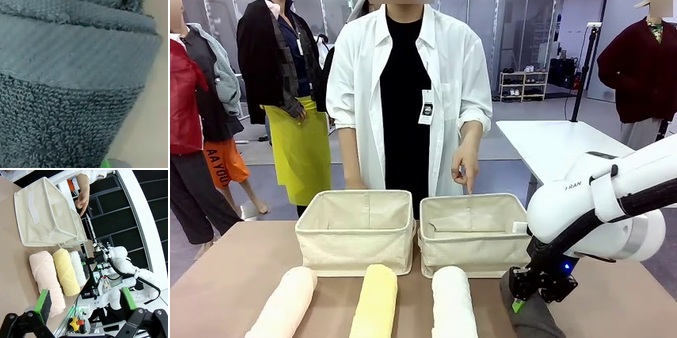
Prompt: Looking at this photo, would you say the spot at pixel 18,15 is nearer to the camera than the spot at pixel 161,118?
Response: Yes.

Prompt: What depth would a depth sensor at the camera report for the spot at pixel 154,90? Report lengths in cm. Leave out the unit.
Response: 17.6

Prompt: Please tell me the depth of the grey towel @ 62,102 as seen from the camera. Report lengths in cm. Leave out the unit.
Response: 9.5

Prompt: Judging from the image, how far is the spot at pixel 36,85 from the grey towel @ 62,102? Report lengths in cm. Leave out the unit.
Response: 1.0

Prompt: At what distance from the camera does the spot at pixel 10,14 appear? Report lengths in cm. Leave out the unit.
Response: 8.9

